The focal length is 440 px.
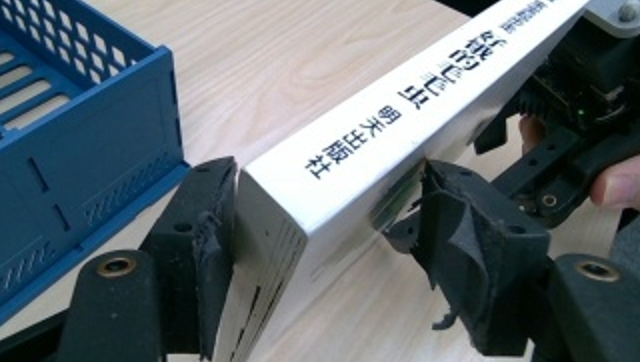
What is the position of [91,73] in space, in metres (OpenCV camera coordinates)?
(-0.158, -0.074, 0.287)

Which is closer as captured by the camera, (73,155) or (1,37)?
(73,155)

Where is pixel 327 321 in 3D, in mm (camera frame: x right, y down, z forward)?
(3, 77, 243)

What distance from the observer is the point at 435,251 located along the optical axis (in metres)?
0.10

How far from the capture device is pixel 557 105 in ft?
0.66

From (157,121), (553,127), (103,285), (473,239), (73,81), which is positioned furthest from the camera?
(73,81)

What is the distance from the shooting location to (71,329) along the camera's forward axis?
54mm

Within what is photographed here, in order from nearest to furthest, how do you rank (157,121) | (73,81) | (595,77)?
(595,77) → (157,121) → (73,81)

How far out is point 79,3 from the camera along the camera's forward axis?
0.24 meters

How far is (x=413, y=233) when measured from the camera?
0.659 ft

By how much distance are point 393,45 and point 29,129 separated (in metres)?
0.33

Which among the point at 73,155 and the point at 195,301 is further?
the point at 73,155

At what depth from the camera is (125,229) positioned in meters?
0.26

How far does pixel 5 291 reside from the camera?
8.18 inches

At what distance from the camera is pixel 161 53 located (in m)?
0.21

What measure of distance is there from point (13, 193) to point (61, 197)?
0.03 m

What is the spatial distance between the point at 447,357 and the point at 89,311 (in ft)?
0.74

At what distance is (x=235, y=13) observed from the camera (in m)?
0.41

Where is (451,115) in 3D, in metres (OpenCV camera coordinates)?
(0.029, -0.015, 0.097)

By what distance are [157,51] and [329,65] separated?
0.19 m

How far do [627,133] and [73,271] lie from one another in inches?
10.92

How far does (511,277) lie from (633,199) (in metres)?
0.15

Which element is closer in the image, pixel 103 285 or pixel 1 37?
pixel 103 285
